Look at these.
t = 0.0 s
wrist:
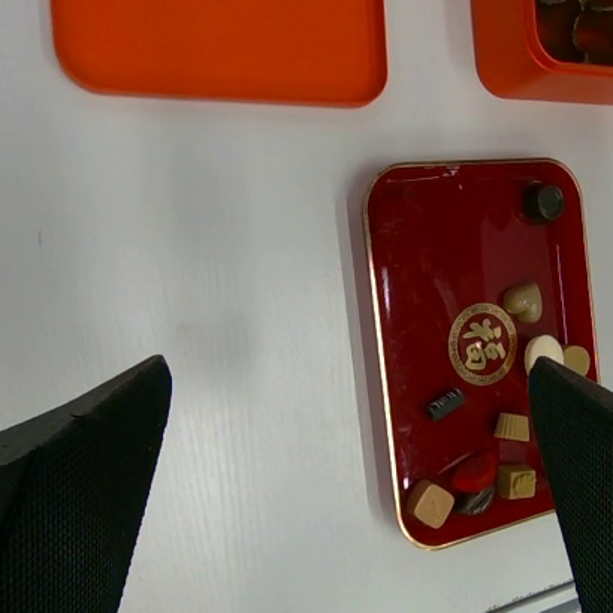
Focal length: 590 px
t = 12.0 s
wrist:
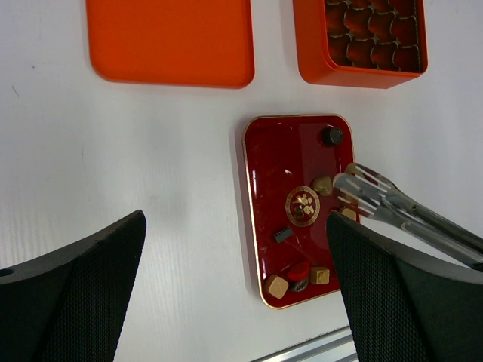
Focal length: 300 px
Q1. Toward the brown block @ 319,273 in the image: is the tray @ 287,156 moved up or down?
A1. down

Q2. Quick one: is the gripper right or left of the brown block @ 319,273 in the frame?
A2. left

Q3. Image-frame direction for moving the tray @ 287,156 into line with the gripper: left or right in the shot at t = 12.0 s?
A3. left

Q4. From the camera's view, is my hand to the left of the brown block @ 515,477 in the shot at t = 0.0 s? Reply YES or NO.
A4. YES

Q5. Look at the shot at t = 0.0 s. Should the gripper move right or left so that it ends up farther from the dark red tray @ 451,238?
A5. left

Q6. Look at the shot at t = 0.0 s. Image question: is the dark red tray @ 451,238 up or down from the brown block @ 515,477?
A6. up

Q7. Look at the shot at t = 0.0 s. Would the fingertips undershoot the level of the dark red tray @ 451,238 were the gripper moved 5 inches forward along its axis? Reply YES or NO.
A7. YES

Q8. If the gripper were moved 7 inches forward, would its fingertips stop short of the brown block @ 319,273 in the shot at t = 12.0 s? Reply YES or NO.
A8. NO

